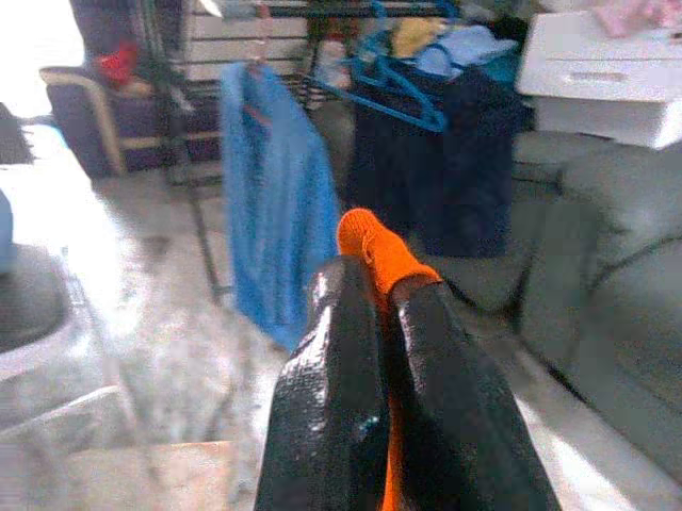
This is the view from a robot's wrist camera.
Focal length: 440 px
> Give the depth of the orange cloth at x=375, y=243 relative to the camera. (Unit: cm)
The orange cloth at x=375, y=243 sits about 9.4 centimeters away.
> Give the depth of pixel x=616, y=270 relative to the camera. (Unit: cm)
Pixel x=616, y=270 sits about 86.0 centimeters away.
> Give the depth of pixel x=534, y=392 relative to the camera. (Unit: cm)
Pixel x=534, y=392 sits about 103.5 centimeters away.
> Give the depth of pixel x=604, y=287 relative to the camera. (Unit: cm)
Pixel x=604, y=287 sits about 87.1 centimeters away.
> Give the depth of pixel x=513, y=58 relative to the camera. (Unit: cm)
Pixel x=513, y=58 sits about 108.5 centimeters away.
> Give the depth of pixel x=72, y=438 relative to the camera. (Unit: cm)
Pixel x=72, y=438 sits about 89.7 centimeters away.
